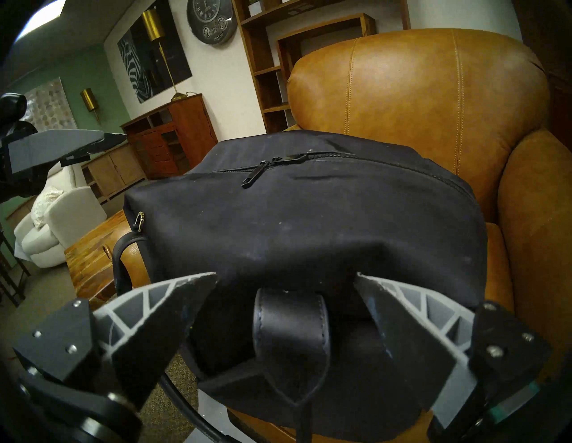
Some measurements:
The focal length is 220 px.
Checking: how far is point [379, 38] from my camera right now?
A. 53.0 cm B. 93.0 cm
A
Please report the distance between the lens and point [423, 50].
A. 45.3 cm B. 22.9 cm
A
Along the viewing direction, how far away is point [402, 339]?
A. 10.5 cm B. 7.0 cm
B
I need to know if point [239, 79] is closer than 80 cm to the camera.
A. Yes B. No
B
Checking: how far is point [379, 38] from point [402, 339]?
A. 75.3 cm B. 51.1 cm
A
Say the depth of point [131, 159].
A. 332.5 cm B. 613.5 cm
A
